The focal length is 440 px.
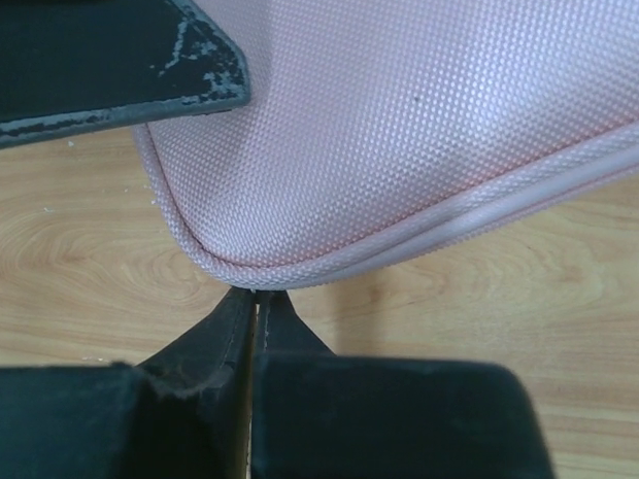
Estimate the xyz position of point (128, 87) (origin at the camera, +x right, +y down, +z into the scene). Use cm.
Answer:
(-3.7, -3.0, 8.2)

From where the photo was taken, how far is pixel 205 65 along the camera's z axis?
0.094 metres

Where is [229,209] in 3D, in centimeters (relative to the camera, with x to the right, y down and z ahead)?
(-2.3, -0.8, 11.0)

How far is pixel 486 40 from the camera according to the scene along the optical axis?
0.101m

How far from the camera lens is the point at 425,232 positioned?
0.337ft

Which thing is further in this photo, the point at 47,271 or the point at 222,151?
the point at 47,271

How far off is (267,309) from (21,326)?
20.3 centimetres

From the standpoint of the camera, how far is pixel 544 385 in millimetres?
185

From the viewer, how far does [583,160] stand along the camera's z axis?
0.322ft

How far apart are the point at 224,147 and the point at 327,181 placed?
28 mm

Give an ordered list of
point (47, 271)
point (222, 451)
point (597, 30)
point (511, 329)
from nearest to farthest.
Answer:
point (222, 451), point (597, 30), point (511, 329), point (47, 271)

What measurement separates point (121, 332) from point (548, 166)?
20.6cm

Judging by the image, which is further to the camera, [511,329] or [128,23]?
[511,329]

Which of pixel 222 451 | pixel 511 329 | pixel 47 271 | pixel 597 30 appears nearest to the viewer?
pixel 222 451

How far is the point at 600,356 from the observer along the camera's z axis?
18.2cm

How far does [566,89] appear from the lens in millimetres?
96

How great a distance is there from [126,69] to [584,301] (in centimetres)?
18.4

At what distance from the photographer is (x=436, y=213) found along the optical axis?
102 mm

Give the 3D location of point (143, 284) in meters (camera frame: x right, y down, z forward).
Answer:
(-0.091, 0.024, 0.221)

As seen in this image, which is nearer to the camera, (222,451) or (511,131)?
(222,451)

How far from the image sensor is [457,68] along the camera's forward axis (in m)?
0.101

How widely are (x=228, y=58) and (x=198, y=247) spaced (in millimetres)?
47

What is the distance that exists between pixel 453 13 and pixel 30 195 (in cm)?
24.2
